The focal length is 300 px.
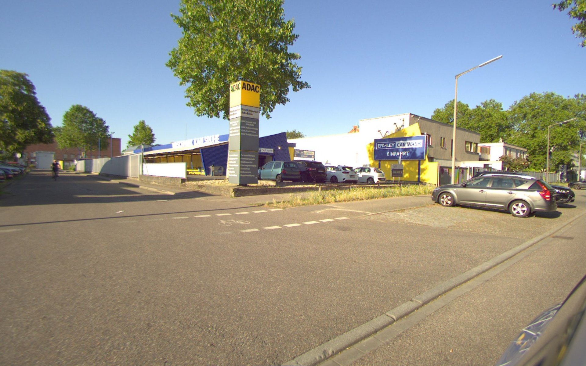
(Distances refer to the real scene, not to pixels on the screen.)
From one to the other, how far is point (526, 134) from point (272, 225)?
86.3 m

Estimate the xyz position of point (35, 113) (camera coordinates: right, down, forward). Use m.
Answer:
(-39.80, -10.08, 47.60)

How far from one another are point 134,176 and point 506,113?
80.3 m

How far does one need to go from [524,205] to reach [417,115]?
25.3 m

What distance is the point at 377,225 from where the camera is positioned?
27.5ft

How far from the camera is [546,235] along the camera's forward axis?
26.5 ft

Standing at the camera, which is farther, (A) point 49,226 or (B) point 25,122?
(B) point 25,122

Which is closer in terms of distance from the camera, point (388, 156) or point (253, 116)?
point (253, 116)

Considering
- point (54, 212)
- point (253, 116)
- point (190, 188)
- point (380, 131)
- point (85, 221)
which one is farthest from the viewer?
point (380, 131)

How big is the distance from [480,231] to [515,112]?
3096 inches

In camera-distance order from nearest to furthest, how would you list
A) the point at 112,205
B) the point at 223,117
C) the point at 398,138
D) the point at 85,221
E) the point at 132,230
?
the point at 132,230, the point at 85,221, the point at 112,205, the point at 223,117, the point at 398,138

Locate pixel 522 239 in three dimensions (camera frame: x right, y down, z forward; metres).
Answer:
(5.71, 1.41, 7.42)

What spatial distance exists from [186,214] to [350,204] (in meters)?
6.39

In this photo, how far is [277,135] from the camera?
122ft

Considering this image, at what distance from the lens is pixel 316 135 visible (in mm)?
45306

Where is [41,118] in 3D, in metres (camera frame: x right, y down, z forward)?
(-40.06, -9.49, 49.05)

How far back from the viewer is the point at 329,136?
4329 cm

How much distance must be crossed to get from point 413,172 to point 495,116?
5502 centimetres

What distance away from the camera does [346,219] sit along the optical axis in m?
9.29

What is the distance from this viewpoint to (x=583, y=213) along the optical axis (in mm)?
12753

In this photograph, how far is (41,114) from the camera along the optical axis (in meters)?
48.2

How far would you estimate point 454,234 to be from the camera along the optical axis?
24.8 feet

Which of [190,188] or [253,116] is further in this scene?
[190,188]
